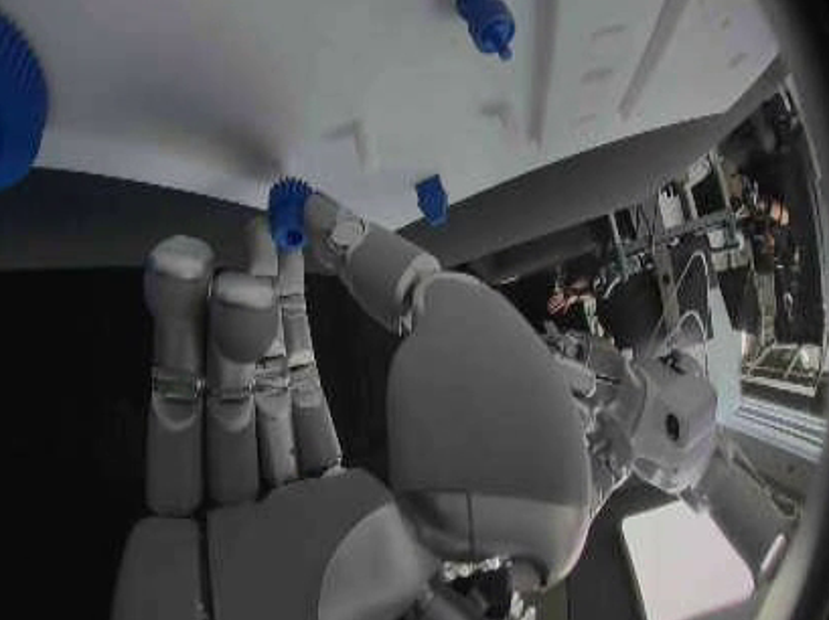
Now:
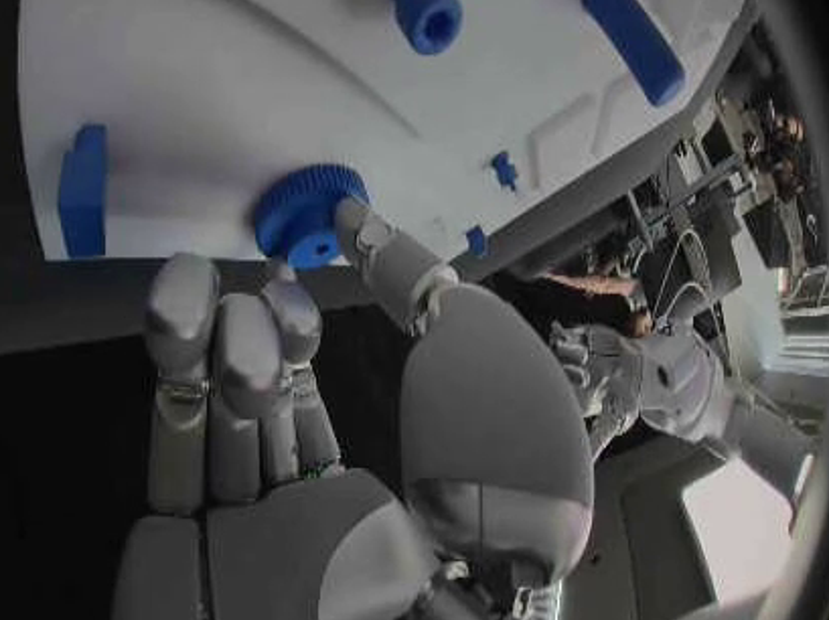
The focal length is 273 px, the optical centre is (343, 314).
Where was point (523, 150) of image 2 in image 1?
[527, 14]
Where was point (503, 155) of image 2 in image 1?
out of view
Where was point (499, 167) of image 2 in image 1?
[474, 6]
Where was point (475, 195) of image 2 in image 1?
[427, 95]
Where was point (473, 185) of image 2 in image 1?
[420, 62]
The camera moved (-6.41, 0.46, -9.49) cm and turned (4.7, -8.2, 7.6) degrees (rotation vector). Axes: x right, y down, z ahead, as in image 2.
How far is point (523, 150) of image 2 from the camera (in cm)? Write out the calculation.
Match in image 1: (527, 14)
Lens distortion: too large to triangulate
Depth by eye ≈ 15.1 cm
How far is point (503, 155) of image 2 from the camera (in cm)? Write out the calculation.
Match in image 1: out of view, so can't triangulate
Depth by eye ≈ 14.6 cm
